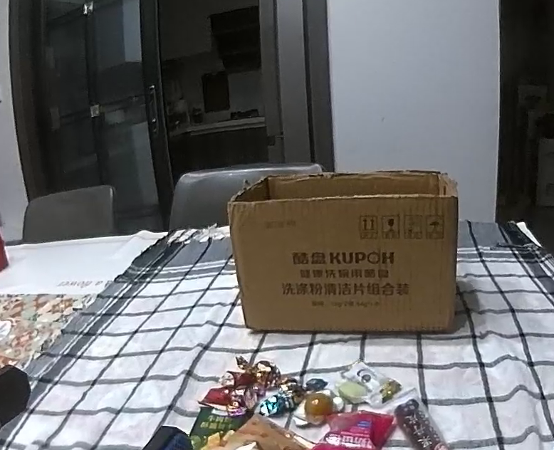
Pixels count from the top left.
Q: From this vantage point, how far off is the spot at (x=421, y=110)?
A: About 4.8 ft.
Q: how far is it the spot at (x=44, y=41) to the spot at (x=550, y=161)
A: About 11.9 ft.
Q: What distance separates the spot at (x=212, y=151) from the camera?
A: About 12.6 ft.
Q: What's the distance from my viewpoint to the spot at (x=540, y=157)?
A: About 10.1 ft.
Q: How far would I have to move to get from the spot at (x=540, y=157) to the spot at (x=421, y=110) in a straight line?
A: About 7.5 ft.
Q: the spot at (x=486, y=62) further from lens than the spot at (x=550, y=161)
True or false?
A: False.
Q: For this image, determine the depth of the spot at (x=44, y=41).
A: About 6.1 ft.
